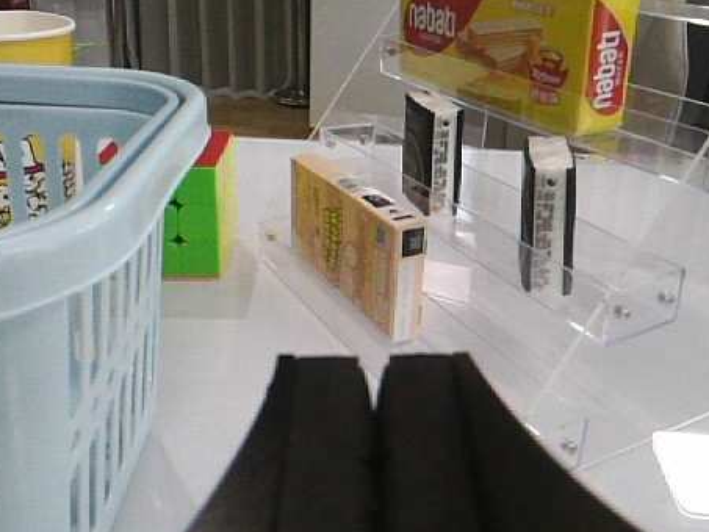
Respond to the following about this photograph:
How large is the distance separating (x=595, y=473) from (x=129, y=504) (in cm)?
23.3

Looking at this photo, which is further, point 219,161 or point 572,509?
point 219,161

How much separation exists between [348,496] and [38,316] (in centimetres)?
16.2

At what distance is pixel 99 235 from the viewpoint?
8.62 inches

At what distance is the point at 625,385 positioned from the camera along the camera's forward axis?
0.48 meters

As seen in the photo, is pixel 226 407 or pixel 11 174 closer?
pixel 11 174

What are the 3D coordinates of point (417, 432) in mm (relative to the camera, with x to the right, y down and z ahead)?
(8, 21, 98)

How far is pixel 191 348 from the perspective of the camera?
0.50 metres

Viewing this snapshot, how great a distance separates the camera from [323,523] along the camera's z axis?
0.268 feet

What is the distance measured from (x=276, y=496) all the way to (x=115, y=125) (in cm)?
33.1

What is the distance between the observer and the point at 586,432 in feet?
1.33

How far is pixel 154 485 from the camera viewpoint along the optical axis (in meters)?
0.39

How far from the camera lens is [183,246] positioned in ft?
1.87

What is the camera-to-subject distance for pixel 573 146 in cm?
45.7

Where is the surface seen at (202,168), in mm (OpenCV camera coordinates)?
(-108, -69, 543)

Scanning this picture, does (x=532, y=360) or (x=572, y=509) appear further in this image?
(x=532, y=360)

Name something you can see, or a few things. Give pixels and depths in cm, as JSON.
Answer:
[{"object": "tissue", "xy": [431, 152], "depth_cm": 49.4}]
